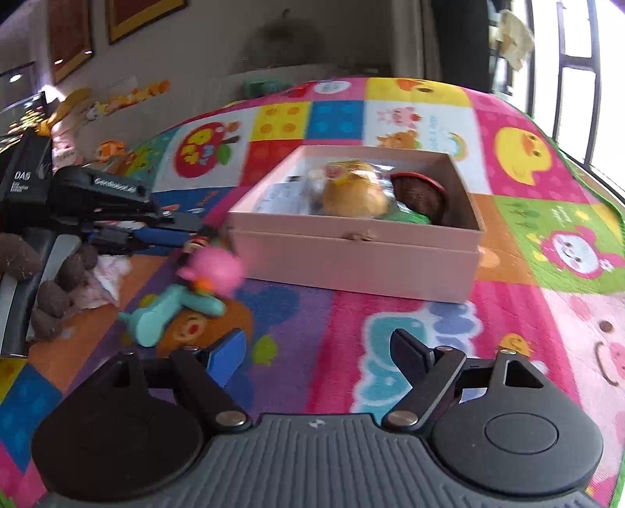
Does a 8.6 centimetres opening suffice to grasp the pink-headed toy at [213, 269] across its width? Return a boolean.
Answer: True
